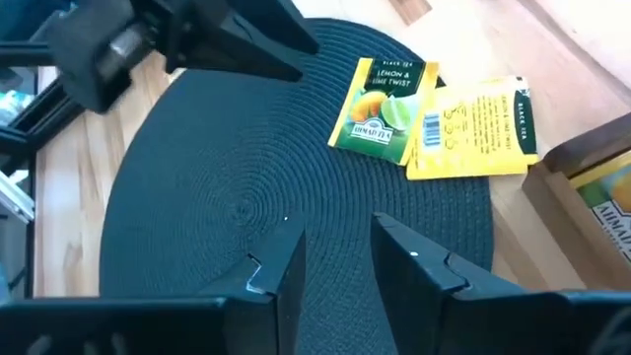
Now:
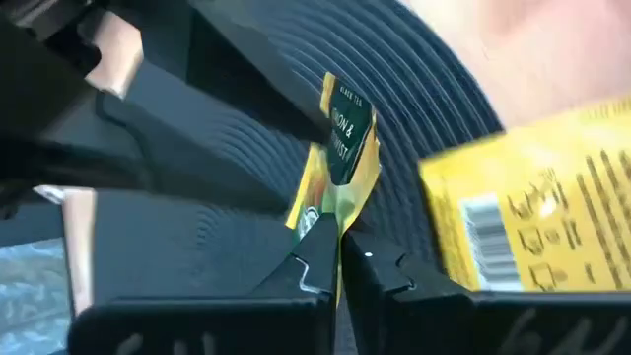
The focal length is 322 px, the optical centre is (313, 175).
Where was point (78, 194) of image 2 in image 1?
[58, 215]
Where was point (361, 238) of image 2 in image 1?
on the gripper
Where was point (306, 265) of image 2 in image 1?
on the gripper
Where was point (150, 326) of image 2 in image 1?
on the gripper
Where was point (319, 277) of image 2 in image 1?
on the gripper
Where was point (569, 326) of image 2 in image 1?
on the gripper
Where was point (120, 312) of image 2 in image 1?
on the gripper
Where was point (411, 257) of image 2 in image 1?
on the gripper
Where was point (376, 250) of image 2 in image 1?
on the gripper
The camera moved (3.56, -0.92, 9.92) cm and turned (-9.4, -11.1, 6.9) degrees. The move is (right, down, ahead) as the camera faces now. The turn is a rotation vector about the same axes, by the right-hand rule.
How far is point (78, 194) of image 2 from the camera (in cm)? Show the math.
In image 1: (58, 215)
Lens distortion: small
With the camera's turn undone = (58, 215) rotated by (9.4, 11.1, -6.9) degrees = (152, 183)
Disparity in x = 152 - 78 = 74 px
Pixels from centre = 152 - 313 = -161 px
Depth = (focal length * move right - pixels from centre * move ahead) / disparity = (322 * 3.56 - (-161) * 9.92) / 74 = (1146.32 - (-1597.12)) / 74 = 2743.44 / 74 = 37.1 cm
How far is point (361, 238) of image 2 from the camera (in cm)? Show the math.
In image 1: it moves with the camera, so can't triangulate
Depth ~ 8.5 cm
